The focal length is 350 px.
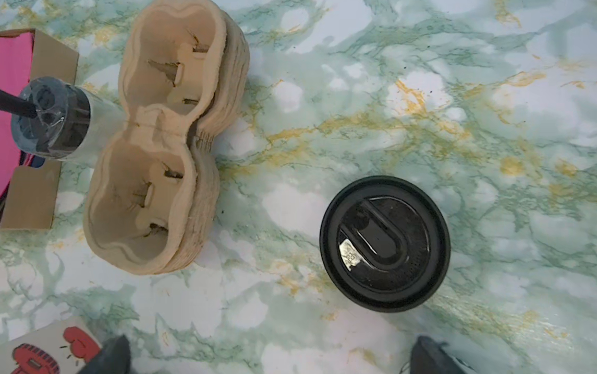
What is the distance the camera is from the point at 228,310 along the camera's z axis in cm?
32.3

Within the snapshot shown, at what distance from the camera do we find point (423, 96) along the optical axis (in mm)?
304

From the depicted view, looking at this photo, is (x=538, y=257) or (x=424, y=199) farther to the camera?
(x=538, y=257)

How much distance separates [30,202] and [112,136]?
14.3 centimetres

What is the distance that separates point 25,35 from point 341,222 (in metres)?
0.385

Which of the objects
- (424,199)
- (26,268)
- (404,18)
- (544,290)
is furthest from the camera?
(26,268)

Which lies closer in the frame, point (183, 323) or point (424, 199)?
point (424, 199)

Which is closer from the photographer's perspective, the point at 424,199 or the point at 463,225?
the point at 424,199

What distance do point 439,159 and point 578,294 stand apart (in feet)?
0.403

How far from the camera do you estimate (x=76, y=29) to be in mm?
409

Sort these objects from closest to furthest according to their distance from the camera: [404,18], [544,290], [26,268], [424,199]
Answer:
[424,199] < [544,290] < [404,18] < [26,268]

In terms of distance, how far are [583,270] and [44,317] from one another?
19.41 inches

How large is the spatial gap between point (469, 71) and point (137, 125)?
0.283m

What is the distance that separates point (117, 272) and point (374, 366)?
25.8 cm

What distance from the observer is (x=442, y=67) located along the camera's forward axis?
30.2 cm

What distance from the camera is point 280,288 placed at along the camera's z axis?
314 millimetres

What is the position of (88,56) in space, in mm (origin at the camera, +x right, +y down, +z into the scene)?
(-259, -152, 399)

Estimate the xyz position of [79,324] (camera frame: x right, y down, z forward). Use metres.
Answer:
(-0.210, 0.122, 0.327)

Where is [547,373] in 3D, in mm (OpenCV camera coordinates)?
(168, 118, 266)

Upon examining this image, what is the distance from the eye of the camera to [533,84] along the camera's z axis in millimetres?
286

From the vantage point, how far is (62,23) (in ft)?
1.368

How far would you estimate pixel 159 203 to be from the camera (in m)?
0.311

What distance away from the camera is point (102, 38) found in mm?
397
